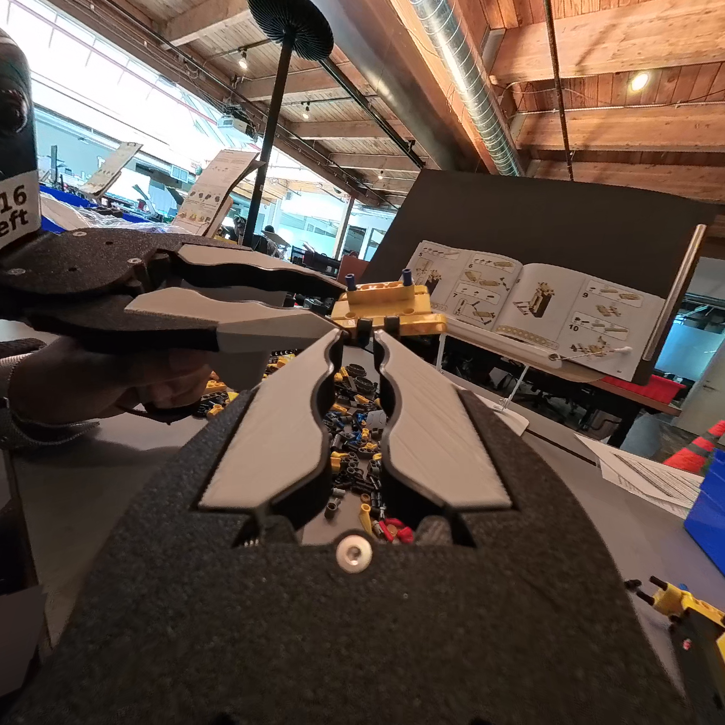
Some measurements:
Compare the surface at 527,461 with the surface at 206,224: which one is closer to the camera?
the surface at 527,461
Estimate the distance that separates the surface at 27,1 and the surface at 295,523. Answer in cm.
720.6 cm
Which of the surface at 27,1 or the surface at 20,256 is the shorter distance from the camera?
the surface at 20,256
In this picture, how far from the camera is the surface at 295,523, in cm?
7.1 cm
Between the surface at 370,481 and the surface at 527,461, how far is it, in cm?
20.8 cm
Please tell me the depth of the surface at 634,144 as seen from the camera. Answer in cm.
332.9 cm
Estimate the distance from the camera to the surface at 370,481. Answer in cm.
26.2 cm
